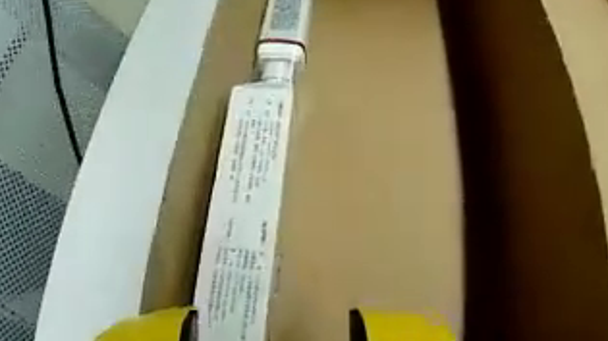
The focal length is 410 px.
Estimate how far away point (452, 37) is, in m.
0.26
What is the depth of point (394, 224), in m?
0.20
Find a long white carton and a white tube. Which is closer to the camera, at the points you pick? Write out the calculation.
Long white carton: at (248, 203), depth ≈ 15.3 cm
White tube: at (284, 16), depth ≈ 24.5 cm
Comparison: 15.3 < 24.5
Closer: long white carton
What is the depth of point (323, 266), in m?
0.20
